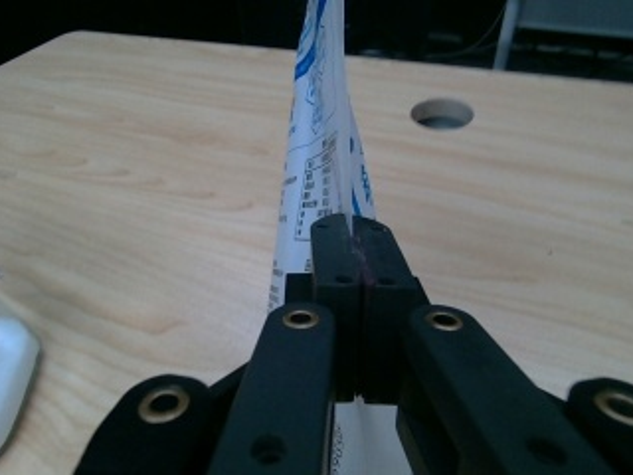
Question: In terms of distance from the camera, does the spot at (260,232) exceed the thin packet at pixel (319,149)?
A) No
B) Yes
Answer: B) Yes

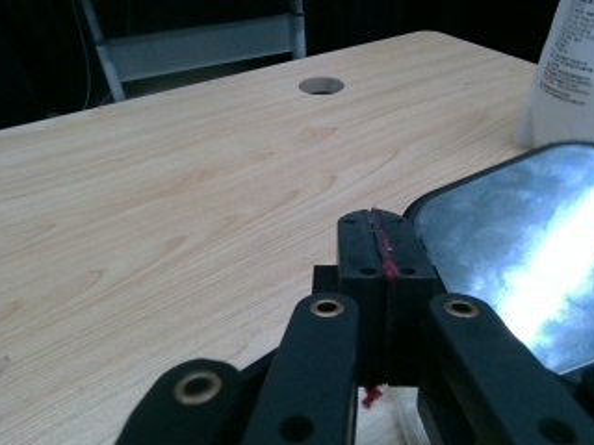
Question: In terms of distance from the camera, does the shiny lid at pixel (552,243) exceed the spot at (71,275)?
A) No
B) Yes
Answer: A) No

